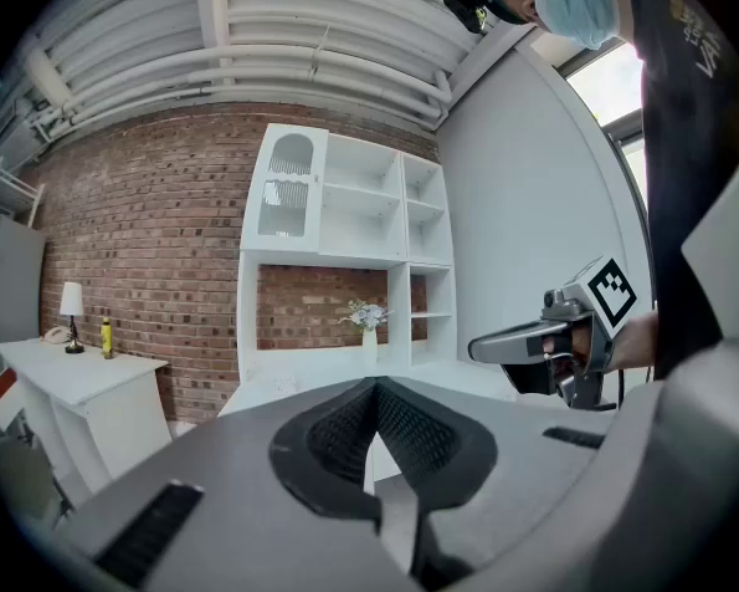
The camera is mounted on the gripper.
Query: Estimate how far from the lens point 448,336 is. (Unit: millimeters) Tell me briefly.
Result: The camera sees point 448,336 at a depth of 958 millimeters.
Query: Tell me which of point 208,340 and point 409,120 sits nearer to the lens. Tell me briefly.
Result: Of the two, point 208,340 and point 409,120, the one nearest the camera is point 208,340.
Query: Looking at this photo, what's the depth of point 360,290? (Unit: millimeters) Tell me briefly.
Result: Measured from the camera, point 360,290 is 1108 millimeters away.
